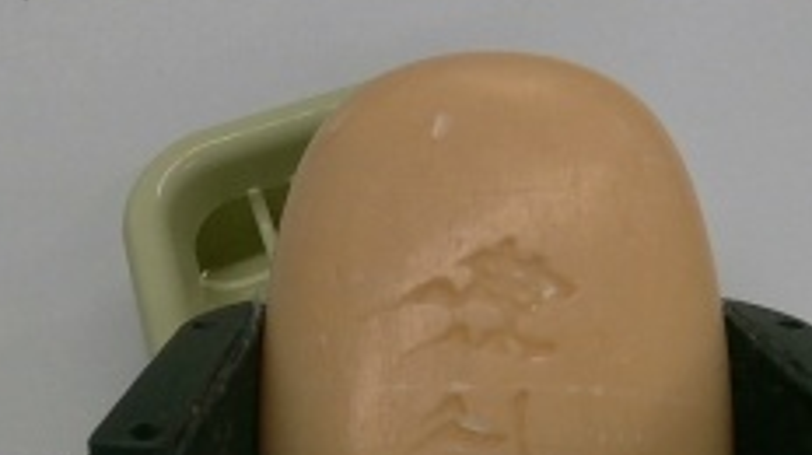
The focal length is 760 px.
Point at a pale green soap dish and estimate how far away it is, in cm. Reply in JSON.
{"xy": [208, 197], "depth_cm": 14.8}
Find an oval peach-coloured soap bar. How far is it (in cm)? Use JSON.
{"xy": [495, 390], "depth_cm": 7.7}
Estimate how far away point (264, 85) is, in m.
0.192
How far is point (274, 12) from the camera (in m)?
0.203
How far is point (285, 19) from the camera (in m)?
0.202
